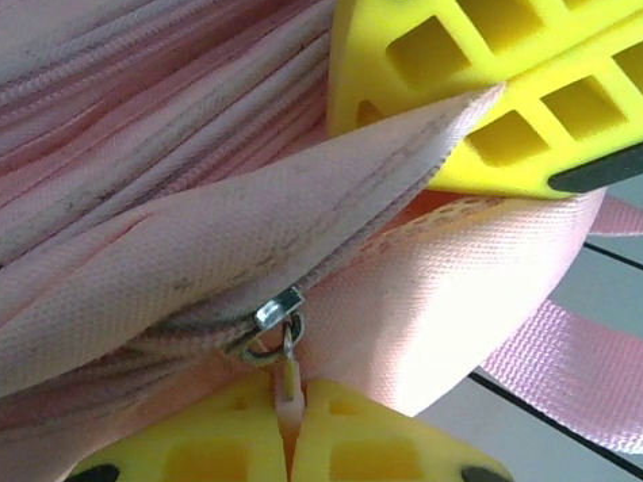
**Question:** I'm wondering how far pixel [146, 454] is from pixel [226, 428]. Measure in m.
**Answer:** 0.012 meters

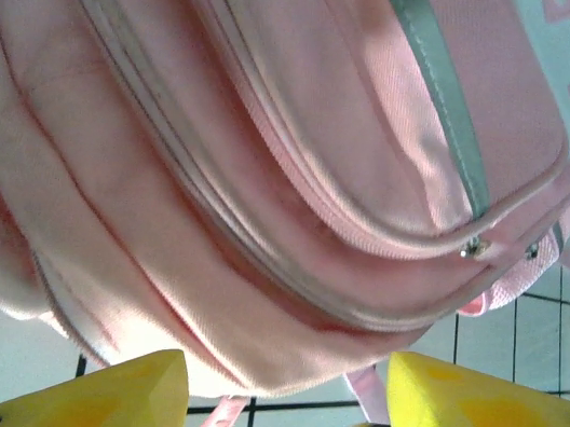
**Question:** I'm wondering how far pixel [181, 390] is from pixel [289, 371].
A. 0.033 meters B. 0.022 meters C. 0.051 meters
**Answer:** C.

